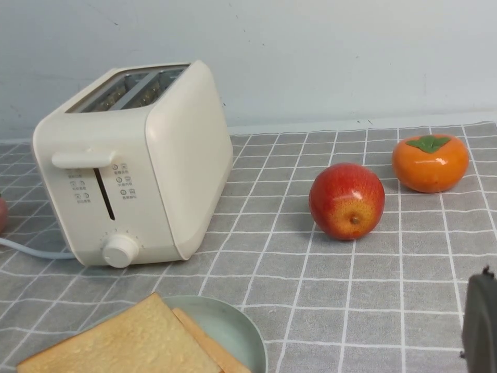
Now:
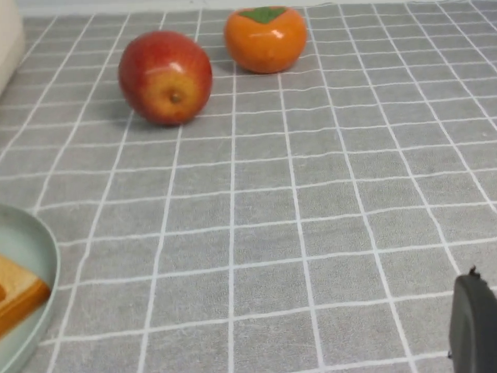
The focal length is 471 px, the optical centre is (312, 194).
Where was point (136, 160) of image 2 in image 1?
[319, 270]
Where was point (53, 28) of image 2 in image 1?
[249, 145]
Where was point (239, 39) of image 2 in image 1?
[405, 165]
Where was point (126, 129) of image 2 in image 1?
[310, 241]
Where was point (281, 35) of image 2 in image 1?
[445, 162]
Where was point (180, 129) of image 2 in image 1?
[354, 244]
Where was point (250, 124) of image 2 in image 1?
[415, 244]
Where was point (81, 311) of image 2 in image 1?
out of view
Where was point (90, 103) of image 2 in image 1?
[281, 214]
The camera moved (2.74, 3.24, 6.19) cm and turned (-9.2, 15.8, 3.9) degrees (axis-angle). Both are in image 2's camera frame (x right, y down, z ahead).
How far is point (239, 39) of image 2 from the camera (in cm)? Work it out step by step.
Same point in image 1: (405, 165)
Lens distortion: small
Without the rotation = (405, 165) rotated by (9.2, -15.8, -3.9) degrees = (269, 86)
Shift in y = 86 - 39 = 47 px
Pixels from centre = 86 - 194 = -108 px
Depth = (focal length * move down - pixels from centre * move ahead) / shift = (471 * 3.24 - (-108) * 6.19) / 47 = (1526.04 - (-668.52)) / 47 = 2194.56 / 47 = 46.7 cm
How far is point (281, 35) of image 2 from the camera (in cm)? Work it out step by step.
Same point in image 1: (445, 162)
Lens distortion: small
Without the rotation = (445, 162) rotated by (9.2, -15.8, -3.9) degrees = (308, 82)
Shift in y = 82 - 35 = 47 px
Pixels from centre = 82 - 194 = -112 px
Depth = (focal length * move down - pixels from centre * move ahead) / shift = (471 * 3.24 - (-112) * 6.19) / 47 = (1526.04 - (-693.28)) / 47 = 2219.32 / 47 = 47.2 cm
